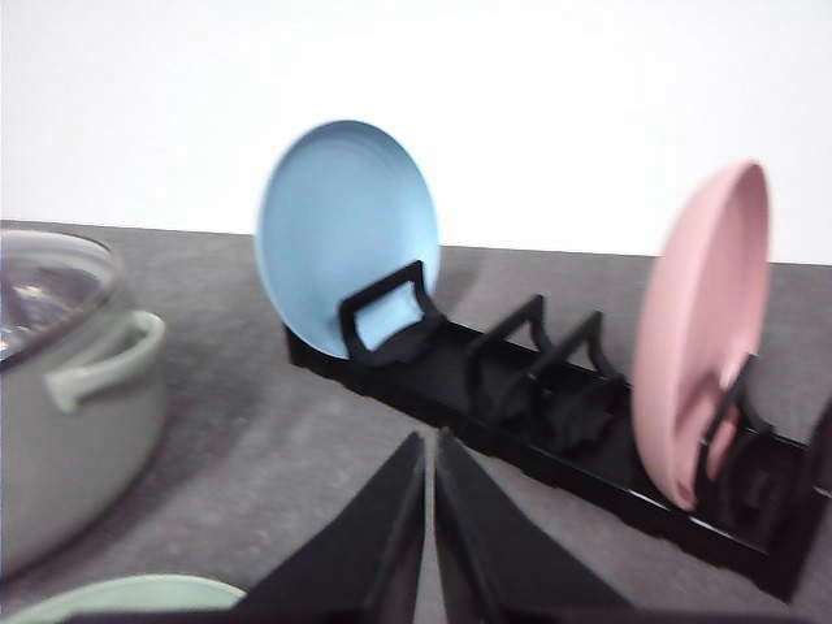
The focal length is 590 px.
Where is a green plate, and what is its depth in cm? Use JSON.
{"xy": [148, 592], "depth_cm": 30.3}
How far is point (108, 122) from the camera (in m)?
0.798
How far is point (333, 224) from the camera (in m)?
0.505
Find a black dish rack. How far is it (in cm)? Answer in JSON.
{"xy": [547, 415], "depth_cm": 40.2}
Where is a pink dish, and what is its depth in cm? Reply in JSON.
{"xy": [703, 311], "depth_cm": 38.5}
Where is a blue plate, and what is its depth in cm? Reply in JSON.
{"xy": [347, 215], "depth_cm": 51.4}
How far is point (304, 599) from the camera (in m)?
0.068
